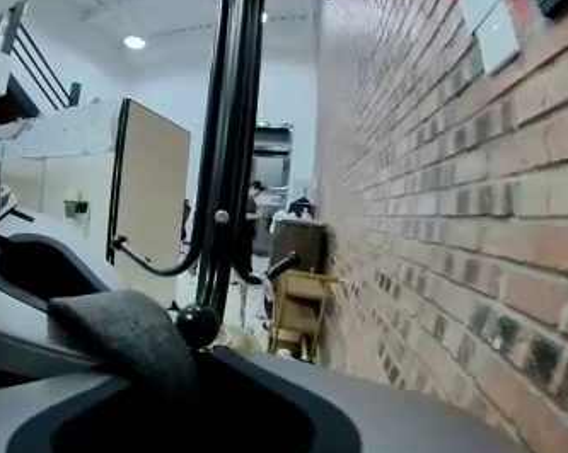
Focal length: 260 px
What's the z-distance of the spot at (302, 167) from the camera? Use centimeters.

499.1cm

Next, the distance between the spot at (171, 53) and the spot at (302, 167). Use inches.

142.4in

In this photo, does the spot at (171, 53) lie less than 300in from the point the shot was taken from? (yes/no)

yes

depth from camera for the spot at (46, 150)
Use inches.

57.4in

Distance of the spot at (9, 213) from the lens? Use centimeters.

9.4cm

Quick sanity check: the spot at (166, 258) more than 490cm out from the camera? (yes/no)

no

